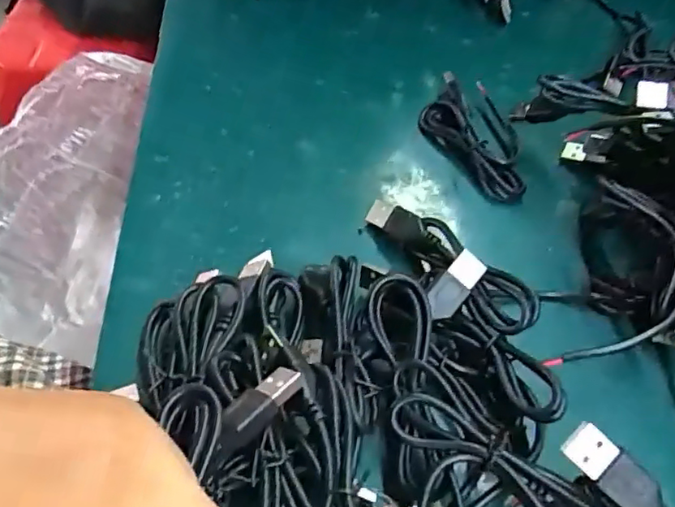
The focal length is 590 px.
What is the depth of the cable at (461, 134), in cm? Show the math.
Endpoints: (435, 97), (526, 189)
Physical size: about 7.1 cm
Apparent size = sqrt((526 - 435)^2 + (189 - 97)^2) = 129 px
Depth = focal length * physical size / apparent size = 590 * 7.1 / 129 = 32.5 cm
